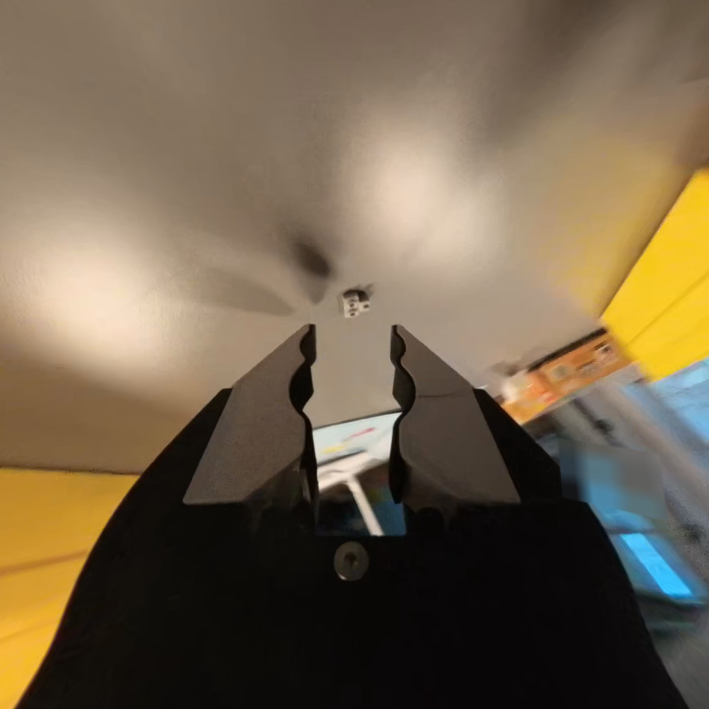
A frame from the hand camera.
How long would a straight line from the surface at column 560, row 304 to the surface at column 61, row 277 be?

37.8 centimeters

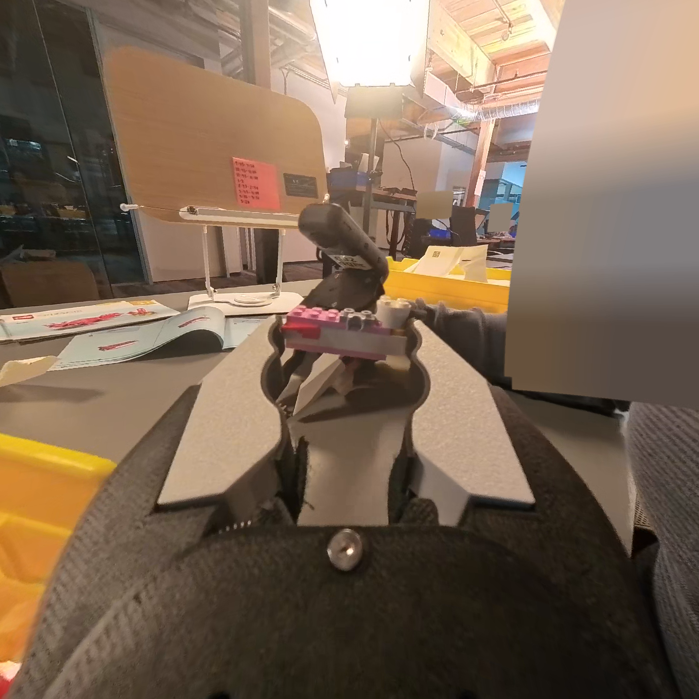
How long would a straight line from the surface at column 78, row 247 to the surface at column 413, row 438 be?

451.5 centimeters

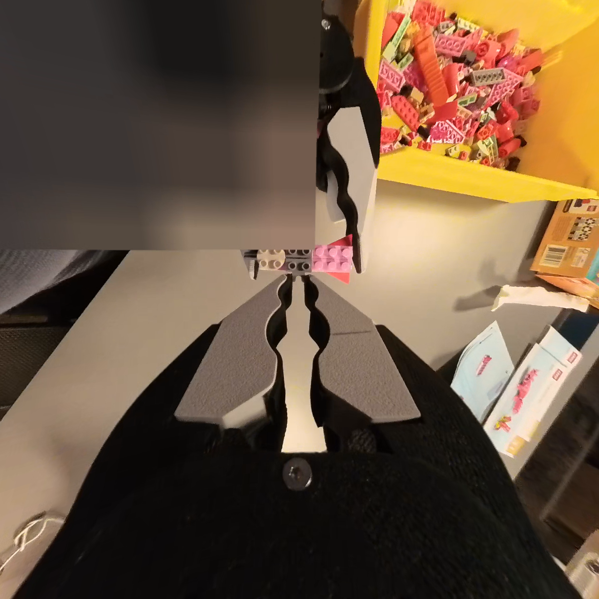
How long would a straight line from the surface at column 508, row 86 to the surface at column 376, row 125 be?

29.9 centimeters

